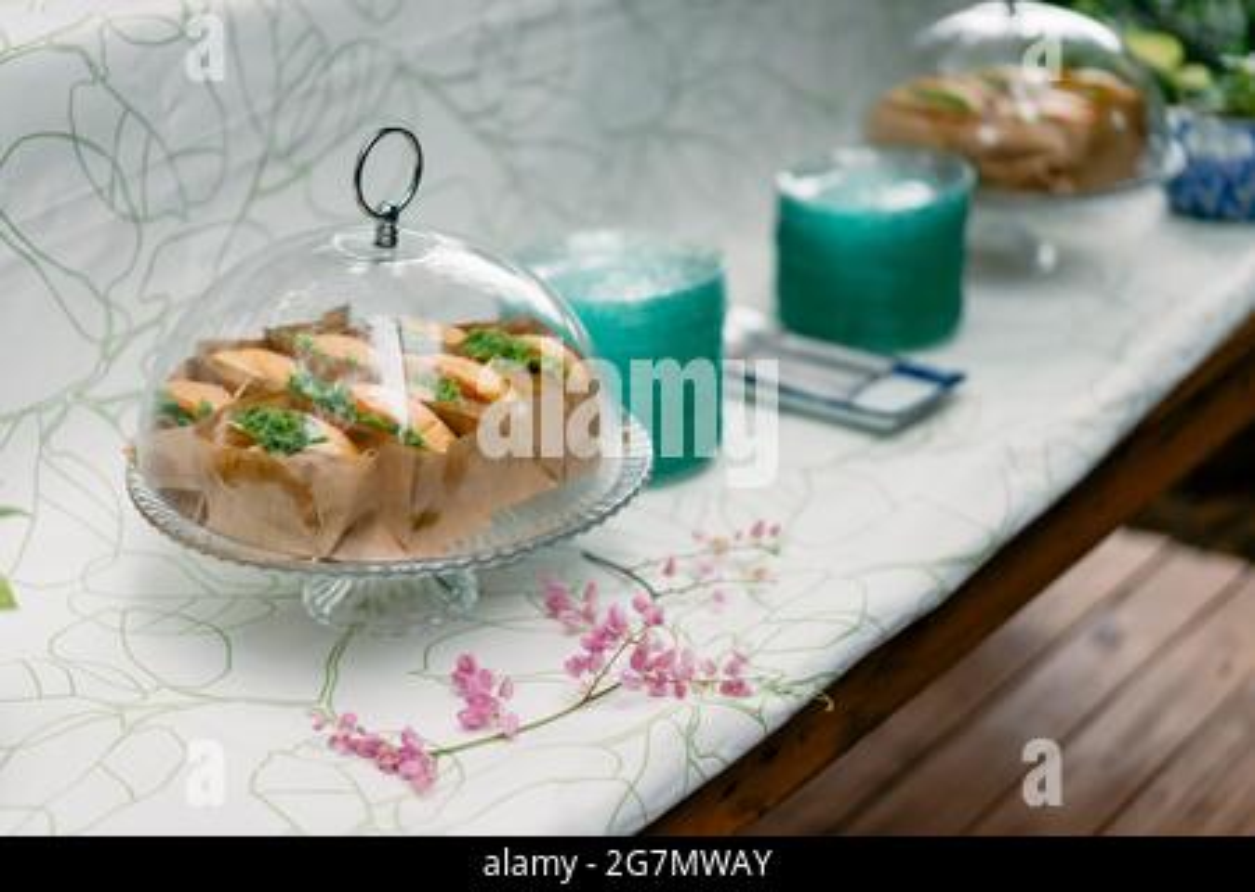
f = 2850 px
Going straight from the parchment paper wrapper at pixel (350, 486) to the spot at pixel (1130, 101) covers 81cm.
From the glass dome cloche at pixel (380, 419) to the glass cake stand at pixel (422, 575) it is 8cm.
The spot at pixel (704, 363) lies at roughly 176cm from the camera.
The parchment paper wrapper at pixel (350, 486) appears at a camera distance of 147cm.
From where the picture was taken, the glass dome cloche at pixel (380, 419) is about 149cm away.
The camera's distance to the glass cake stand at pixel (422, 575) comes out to 150cm.
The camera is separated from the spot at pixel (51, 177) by 165cm.
